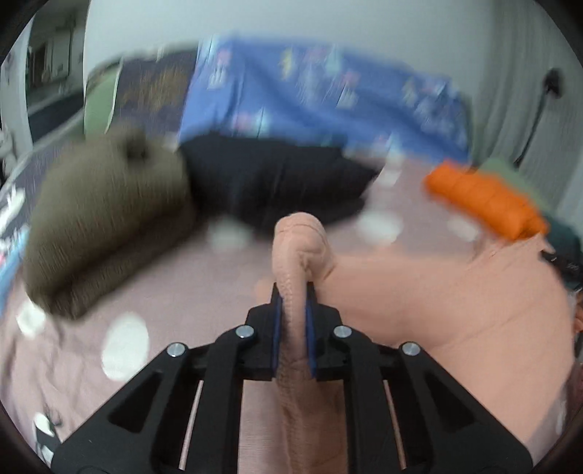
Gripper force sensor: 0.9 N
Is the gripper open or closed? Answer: Closed
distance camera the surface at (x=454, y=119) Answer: Roughly 852 mm
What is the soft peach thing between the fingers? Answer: It is a piece of peach-coloured fabric.
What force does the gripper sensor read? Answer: The gripper force sensor reads 0.9 N.
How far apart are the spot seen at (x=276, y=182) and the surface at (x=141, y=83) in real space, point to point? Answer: Roughly 1053 mm
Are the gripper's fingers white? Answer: No, the gripper's fingers are black.
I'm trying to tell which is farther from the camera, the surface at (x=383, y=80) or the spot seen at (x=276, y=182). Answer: The surface at (x=383, y=80)
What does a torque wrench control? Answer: How tightly a fastener is turned
